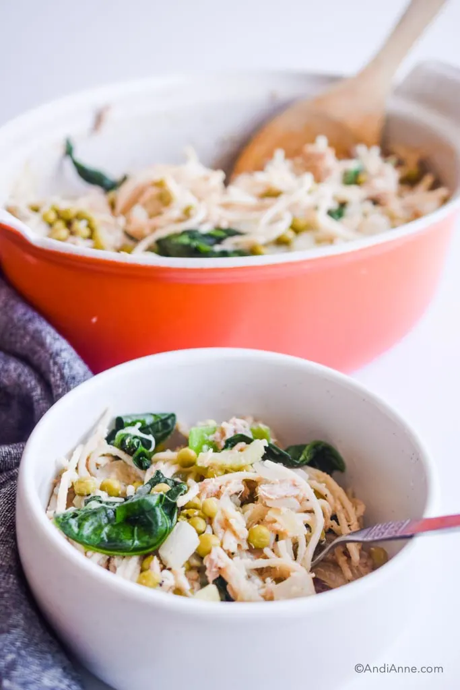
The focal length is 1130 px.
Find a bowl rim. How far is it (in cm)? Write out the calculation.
Position in the image: (189, 603)
Endpoints: (20, 486), (437, 503)
Span in pixels = √((437 - 20)² + (503 - 486)²) = 417 px
Physical span ≈ 14.0 cm
Distance = focal length · physical span / span in pixels = 1130 · 14.0 / 417 = 37.9 cm
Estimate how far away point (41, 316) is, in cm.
54.8
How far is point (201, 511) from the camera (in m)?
0.42
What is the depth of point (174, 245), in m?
0.58
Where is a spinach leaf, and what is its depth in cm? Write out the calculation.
Position in the image: (124, 520)
Endpoints: (65, 536), (185, 491)
Span in pixels = √((185 - 65)² + (536 - 491)²) = 128 px
Physical span ≈ 4.6 cm
Distance = focal length · physical span / span in pixels = 1130 · 4.6 / 128 = 40.6 cm
